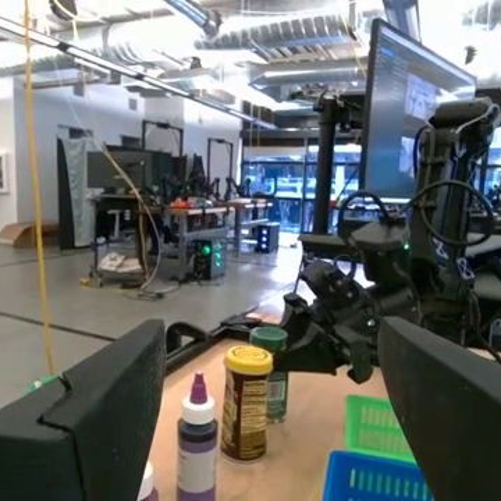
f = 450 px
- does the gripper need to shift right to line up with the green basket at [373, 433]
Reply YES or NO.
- YES.
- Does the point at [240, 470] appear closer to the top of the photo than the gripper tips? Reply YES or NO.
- NO.
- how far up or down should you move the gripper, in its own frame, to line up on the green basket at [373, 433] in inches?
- Just 11.0 in down.
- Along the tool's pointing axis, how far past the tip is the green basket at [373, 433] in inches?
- 11.0 in or so.
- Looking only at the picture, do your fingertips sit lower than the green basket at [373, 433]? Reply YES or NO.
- NO.
